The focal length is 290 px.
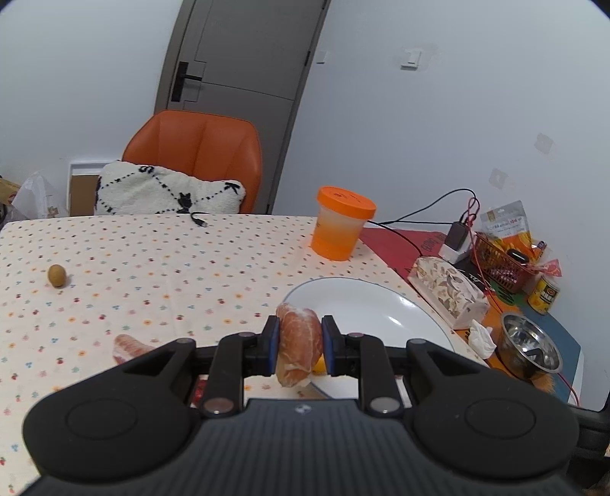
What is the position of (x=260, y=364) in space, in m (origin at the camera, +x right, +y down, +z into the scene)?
(-0.016, 0.040, 0.099)

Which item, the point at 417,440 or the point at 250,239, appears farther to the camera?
the point at 250,239

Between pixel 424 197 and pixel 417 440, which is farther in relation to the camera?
pixel 424 197

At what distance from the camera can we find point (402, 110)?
101.7 cm

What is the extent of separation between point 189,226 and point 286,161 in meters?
1.486

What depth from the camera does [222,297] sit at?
1.080ft

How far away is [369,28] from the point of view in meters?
1.082

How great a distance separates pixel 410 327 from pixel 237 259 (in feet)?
0.855

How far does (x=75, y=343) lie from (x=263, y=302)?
22.5cm

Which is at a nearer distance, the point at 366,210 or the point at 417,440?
the point at 417,440

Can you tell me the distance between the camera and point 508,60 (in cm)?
58.5

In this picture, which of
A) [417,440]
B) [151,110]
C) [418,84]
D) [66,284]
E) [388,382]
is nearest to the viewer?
[417,440]

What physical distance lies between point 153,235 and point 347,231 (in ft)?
1.034

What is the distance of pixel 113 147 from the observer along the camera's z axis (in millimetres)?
1258

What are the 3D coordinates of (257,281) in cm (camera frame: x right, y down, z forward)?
(-6.0, 3.5, 37.4)

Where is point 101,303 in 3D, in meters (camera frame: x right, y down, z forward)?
(-0.223, 0.053, 0.254)

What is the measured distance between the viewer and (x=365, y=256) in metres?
0.528

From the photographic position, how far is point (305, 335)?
13.0 cm

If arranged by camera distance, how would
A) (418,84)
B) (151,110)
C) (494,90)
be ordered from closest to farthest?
(494,90) → (418,84) → (151,110)

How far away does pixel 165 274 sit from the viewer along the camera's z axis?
13.14 inches

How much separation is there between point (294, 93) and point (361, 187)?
0.865 metres

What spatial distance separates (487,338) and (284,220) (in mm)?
438

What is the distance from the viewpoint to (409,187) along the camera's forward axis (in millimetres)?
1037
